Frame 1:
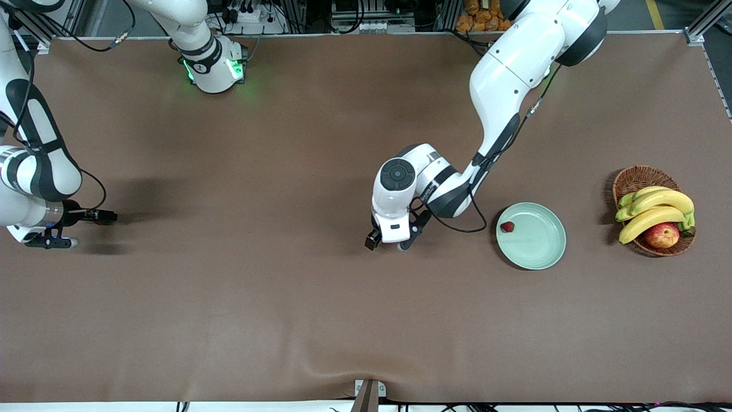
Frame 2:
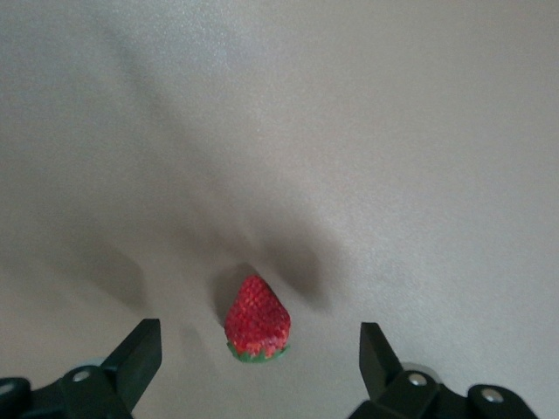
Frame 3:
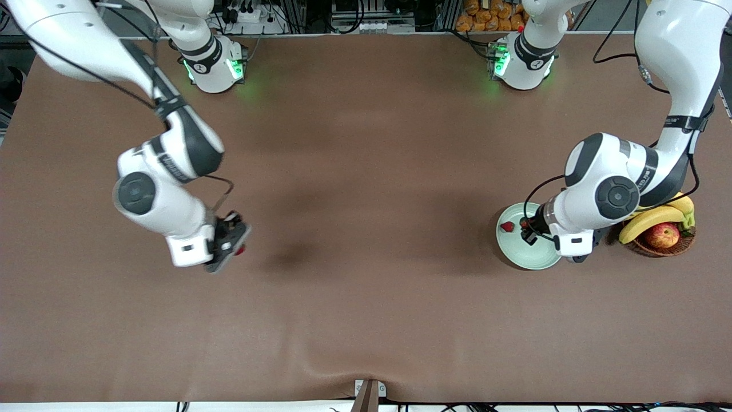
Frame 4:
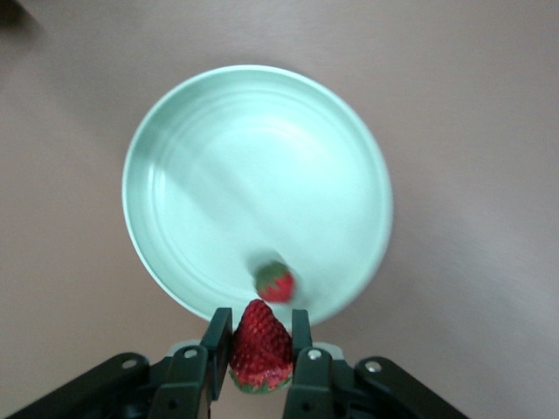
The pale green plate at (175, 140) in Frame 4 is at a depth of 26 centimeters.
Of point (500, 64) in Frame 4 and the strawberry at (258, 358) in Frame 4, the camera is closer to the strawberry at (258, 358) in Frame 4.
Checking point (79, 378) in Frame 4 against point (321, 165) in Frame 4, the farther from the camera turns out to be point (321, 165) in Frame 4.
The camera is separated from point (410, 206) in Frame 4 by 26 centimeters.
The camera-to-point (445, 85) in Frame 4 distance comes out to 23 centimeters.
